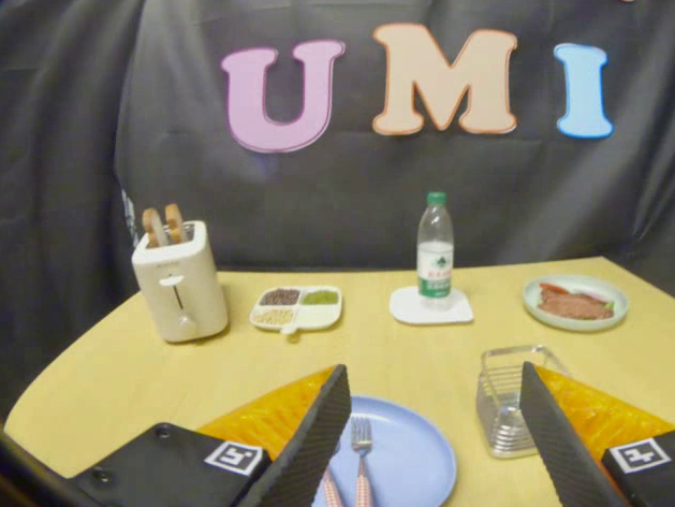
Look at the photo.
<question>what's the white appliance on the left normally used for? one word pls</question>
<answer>Toasting</answer>
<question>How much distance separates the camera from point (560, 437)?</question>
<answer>7.6 cm</answer>
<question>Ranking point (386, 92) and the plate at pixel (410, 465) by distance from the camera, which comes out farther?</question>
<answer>point (386, 92)</answer>
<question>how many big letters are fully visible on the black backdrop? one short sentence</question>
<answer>There are three big letters.</answer>
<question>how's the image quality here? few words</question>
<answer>Bright but a bit soft</answer>
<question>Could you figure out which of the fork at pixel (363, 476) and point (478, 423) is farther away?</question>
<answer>point (478, 423)</answer>
